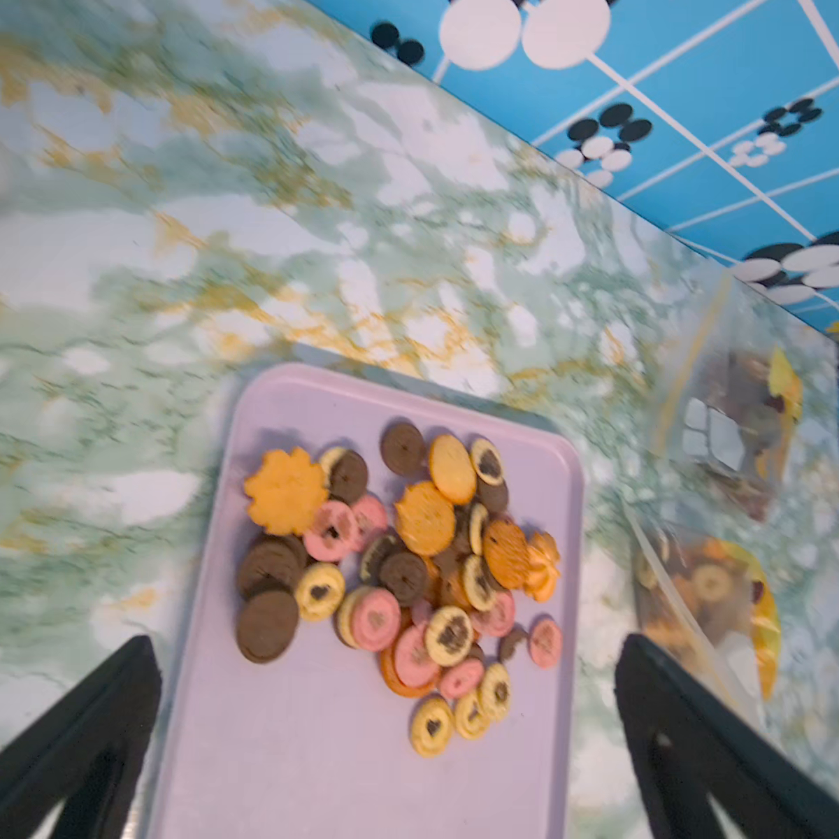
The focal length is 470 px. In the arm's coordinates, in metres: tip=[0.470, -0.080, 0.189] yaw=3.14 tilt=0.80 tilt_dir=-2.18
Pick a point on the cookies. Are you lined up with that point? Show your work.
Cookies: pixel (410, 572)
Going straight down, the gripper lands at: (210, 550)
Error right in the picture ≈ 0.114 m
Error up in the picture ≈ -0.019 m
Picture right, in the arm's axes = (cos(yaw), sin(yaw)) = (cos(3.14), sin(3.14)) = (-1.000, 0.002)
Picture up, in the arm's axes = (-sin(yaw), cos(yaw)) = (-0.002, -1.000)
Move = error right * picture right + error up * picture up = 0.114 * (-1.000, 0.002) + (-0.019) * (-0.002, -1.000) = (-0.114, 0.019) m
New position = tip + move = (0.470, -0.080) + (-0.114, 0.019) = (0.356, -0.061) m
Distance to move = sqrt((-0.114)^2 + 0.019^2) = 0.116 m
Lined up (within 0.02 m)? 0.116 >= 0.02, so no
